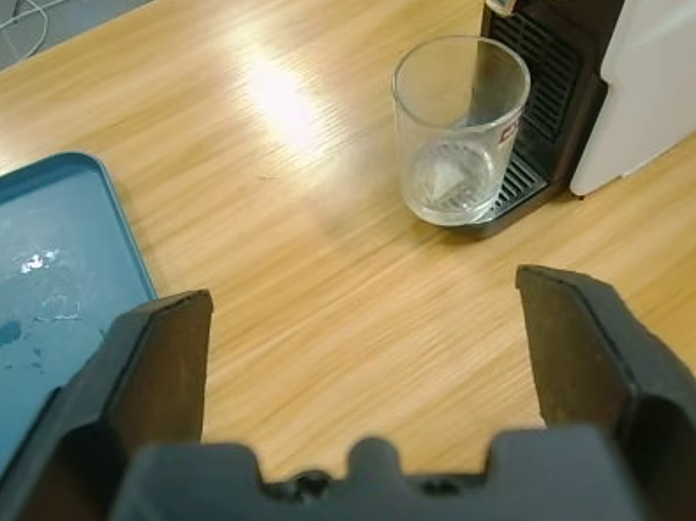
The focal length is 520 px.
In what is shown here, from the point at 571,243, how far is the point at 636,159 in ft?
0.260

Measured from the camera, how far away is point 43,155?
44.4 cm

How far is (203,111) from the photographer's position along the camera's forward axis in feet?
1.500

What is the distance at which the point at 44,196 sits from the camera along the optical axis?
1.371 ft

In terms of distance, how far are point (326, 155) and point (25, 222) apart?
0.232 metres

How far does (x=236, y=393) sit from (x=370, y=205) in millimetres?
166

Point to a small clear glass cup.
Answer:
(460,132)

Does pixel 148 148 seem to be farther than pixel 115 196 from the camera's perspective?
Yes

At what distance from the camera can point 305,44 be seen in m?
0.492

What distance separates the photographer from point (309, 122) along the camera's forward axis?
44.1cm

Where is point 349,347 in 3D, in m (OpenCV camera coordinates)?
(0.001, 0.056, 0.330)

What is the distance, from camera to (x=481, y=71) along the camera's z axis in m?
0.321

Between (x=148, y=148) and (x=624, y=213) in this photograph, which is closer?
(x=624, y=213)

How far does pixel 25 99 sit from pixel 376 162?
316 millimetres

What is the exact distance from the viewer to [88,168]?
427 mm

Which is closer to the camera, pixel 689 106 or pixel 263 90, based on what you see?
pixel 689 106

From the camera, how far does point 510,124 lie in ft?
0.911

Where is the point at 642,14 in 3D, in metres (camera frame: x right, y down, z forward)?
(0.135, -0.112, 0.252)
